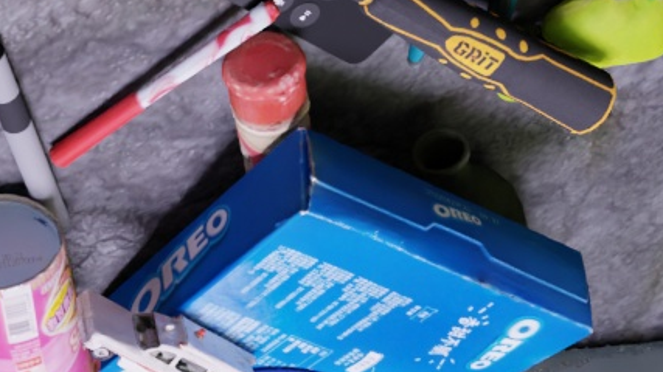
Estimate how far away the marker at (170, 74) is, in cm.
70.6
